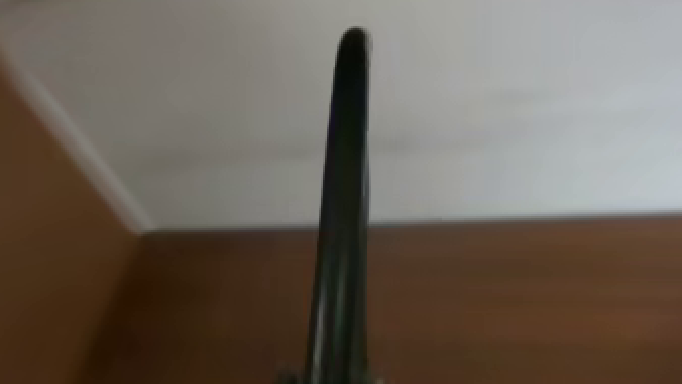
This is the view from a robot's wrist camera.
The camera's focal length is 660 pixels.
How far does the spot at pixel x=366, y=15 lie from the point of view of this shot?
23.1 in
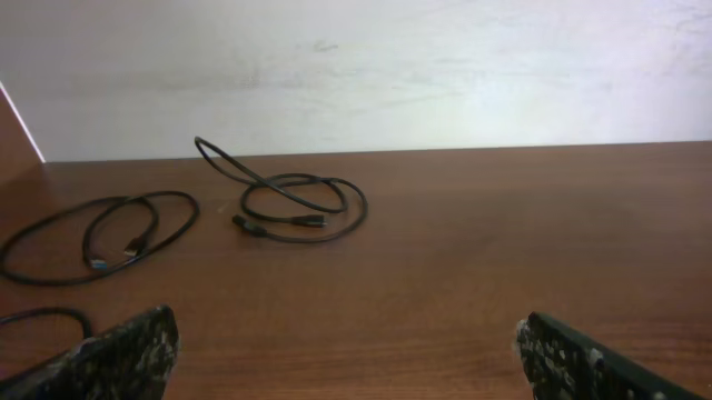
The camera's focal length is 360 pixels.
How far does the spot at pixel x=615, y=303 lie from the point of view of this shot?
12.5 in
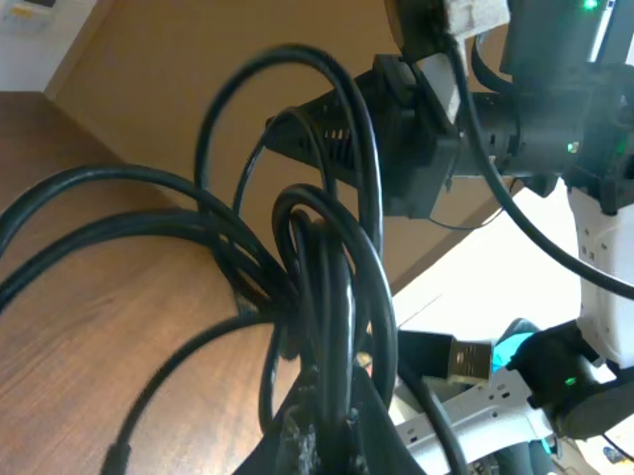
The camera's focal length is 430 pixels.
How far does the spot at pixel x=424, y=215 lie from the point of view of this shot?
10.5 in
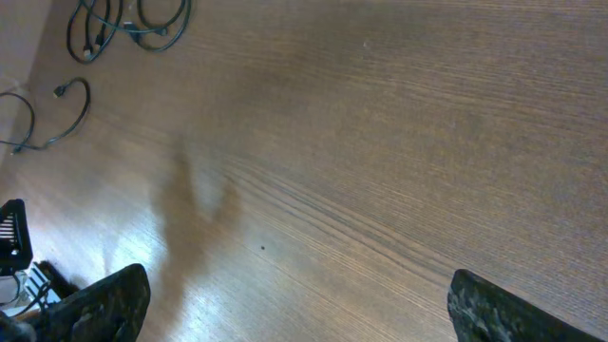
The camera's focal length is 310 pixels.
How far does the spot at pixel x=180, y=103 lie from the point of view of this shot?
20.0 in
